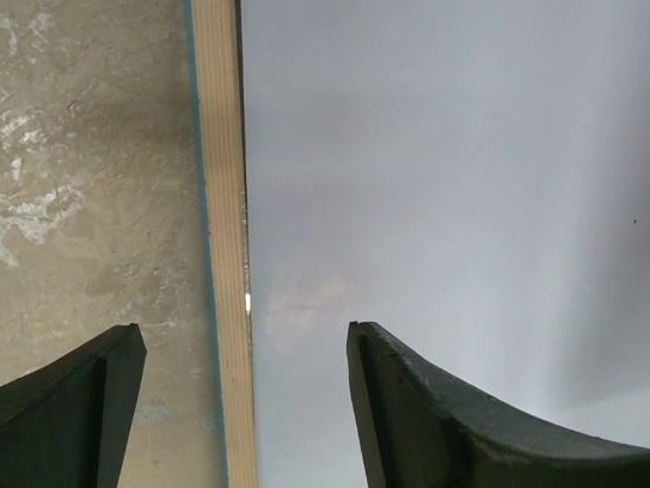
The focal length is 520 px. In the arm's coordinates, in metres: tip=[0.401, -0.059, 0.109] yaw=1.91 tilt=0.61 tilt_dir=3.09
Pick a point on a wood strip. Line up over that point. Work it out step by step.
Wood strip: at (218, 139)
Going straight down, the gripper lands at: (205, 252)
Gap right in the picture ≈ 0.006 m
Gap up in the picture ≈ 0.050 m
Picture right, in the arm's axes = (cos(yaw), sin(yaw)) = (cos(1.91), sin(1.91)) = (-0.333, 0.943)
Picture up, in the arm's axes = (-sin(yaw), cos(yaw)) = (-0.943, -0.333)
Move = gap right × picture right + gap up × picture up = 0.006 × (-0.333, 0.943) + 0.050 × (-0.943, -0.333) = (-0.049, -0.011) m
Target = tip + move = (0.401, -0.059) + (-0.049, -0.011) = (0.352, -0.070) m
Length of the move = √((-0.049)² + (-0.011)²) = 0.050 m
Lined up already (within 0.02 m)? 0.050 ≥ 0.02, so no
